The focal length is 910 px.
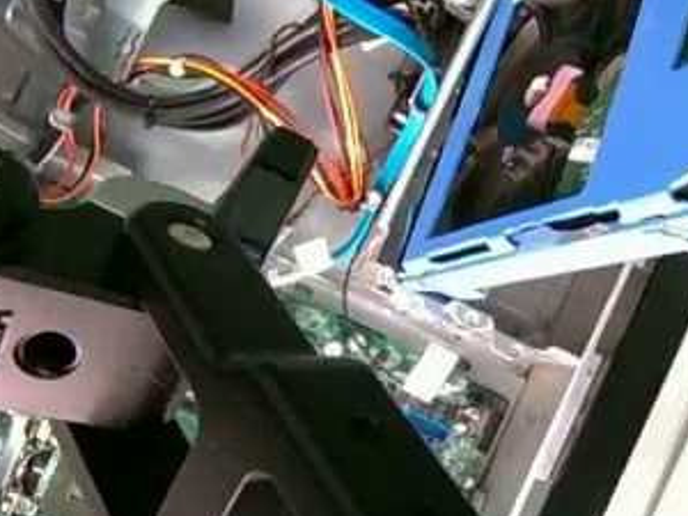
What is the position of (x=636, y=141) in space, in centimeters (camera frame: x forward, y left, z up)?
(20.6, -6.8, 2.7)

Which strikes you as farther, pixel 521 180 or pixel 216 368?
pixel 521 180

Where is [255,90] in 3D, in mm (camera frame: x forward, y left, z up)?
(380, 33, 65)

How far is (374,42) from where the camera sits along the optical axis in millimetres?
387

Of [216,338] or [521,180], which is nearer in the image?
[216,338]

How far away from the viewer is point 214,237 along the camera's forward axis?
0.109 meters

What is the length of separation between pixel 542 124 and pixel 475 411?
0.666ft

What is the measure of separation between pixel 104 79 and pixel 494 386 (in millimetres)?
215

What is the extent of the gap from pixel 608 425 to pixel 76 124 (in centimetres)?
26.3

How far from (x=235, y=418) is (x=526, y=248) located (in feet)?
0.523

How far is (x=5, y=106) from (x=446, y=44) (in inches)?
6.96

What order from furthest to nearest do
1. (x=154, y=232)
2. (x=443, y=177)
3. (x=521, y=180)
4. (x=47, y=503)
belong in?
(x=47, y=503) > (x=443, y=177) > (x=521, y=180) > (x=154, y=232)

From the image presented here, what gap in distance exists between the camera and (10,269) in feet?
0.321

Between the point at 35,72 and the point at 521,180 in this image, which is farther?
the point at 35,72

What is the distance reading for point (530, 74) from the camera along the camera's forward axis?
0.277m

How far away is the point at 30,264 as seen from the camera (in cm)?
10.1

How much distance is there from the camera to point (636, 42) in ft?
0.743

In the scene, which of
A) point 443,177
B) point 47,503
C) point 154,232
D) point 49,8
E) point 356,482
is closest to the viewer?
point 356,482

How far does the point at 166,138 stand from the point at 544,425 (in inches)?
8.67

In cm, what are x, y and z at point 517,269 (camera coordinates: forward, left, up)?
(24.8, -4.8, -0.3)

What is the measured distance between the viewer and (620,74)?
22.8cm

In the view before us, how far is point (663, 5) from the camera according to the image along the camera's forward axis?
0.226 metres

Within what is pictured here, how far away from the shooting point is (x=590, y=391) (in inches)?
11.11
